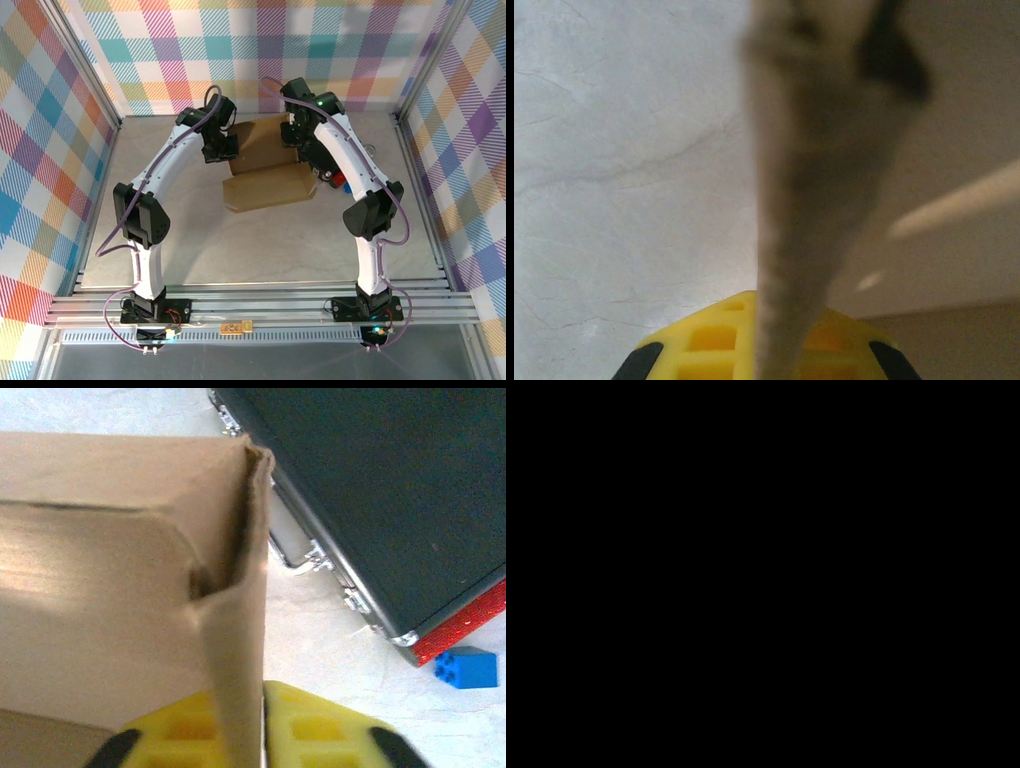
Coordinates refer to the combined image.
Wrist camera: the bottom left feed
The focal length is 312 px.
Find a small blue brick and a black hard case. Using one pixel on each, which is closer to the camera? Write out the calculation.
Small blue brick: pixel (466, 667), depth: about 28.7 cm
Black hard case: pixel (379, 491), depth: about 24.9 cm
Compare the depths: 24.9 < 28.7
Closer: black hard case
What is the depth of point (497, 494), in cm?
24.9
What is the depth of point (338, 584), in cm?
31.6
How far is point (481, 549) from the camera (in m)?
0.251
